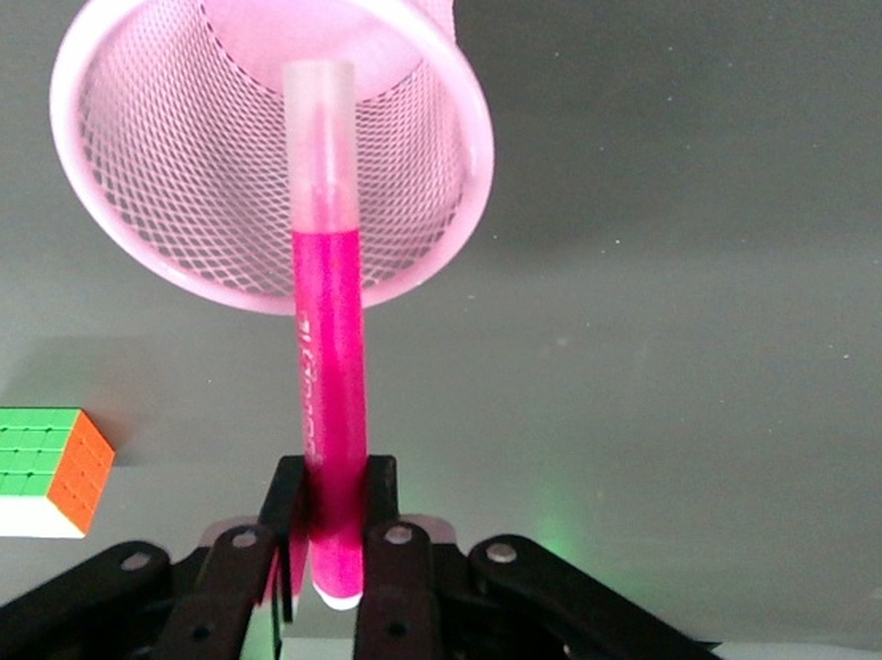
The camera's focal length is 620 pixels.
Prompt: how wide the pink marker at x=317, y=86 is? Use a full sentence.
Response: The true width of the pink marker at x=317, y=86 is 1.4 cm.

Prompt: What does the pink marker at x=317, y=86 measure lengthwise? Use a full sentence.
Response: The overall length of the pink marker at x=317, y=86 works out to 13.0 cm.

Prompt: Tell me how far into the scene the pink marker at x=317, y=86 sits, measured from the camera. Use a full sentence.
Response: Looking through the camera, the pink marker at x=317, y=86 is about 12.3 cm away.

